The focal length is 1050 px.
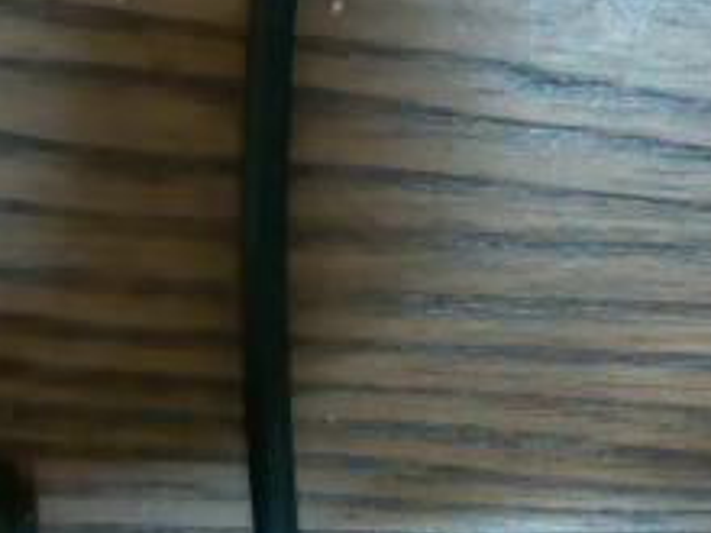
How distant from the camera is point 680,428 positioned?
0.344 ft

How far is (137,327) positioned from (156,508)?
18 millimetres

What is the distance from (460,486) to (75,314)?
0.04 meters

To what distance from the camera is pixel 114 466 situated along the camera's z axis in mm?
105

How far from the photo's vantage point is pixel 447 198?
9.9 cm

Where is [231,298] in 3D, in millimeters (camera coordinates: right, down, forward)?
(-11, 3, 101)

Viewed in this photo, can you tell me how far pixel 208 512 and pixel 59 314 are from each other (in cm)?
2.4

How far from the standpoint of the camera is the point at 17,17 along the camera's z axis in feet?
0.31

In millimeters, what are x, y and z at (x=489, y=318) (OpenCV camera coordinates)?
(13, 5, 102)

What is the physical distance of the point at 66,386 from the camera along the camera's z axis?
10.3 cm

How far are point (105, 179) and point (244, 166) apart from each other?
12mm

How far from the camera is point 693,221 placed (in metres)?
0.10

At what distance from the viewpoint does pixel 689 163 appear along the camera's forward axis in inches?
3.87

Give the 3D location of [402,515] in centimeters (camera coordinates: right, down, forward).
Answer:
(0.5, 2.4, 10.7)

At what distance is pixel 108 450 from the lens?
0.10 meters

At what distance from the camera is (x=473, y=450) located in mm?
105

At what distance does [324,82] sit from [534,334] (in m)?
0.03
